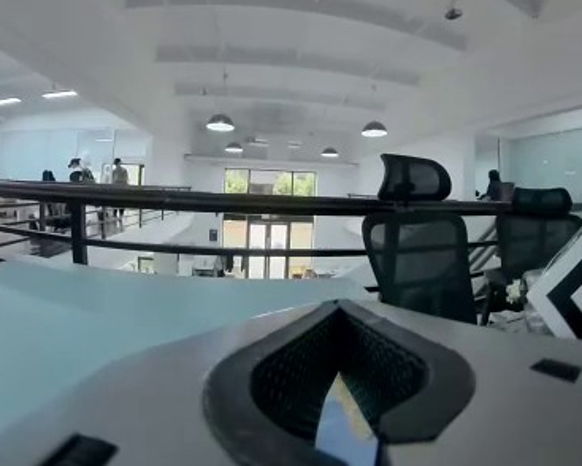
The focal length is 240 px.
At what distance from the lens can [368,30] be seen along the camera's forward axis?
9.238ft

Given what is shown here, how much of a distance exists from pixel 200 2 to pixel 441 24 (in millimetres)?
3636

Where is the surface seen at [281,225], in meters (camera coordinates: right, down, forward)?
(-0.293, -0.213, 7.346)

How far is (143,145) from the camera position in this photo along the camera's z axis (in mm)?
4648

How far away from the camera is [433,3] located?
2.038 meters

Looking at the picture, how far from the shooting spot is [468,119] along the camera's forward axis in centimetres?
321.9

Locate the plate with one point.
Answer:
(359, 455)

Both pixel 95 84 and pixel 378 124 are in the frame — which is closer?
pixel 95 84

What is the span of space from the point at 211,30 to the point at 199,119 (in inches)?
125.20

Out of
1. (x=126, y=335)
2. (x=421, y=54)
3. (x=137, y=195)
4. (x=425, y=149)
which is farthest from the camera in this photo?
(x=425, y=149)

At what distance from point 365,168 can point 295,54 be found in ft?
12.608

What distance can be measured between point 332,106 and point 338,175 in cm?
194.0

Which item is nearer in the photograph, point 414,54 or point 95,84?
point 95,84

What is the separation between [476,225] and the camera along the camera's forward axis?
2790 mm

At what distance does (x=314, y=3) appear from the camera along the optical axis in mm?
2335

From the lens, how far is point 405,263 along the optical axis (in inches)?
29.36

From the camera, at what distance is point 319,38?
3.159 metres

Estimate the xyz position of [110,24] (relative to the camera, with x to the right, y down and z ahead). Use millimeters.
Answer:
(-2622, -2845, 2029)
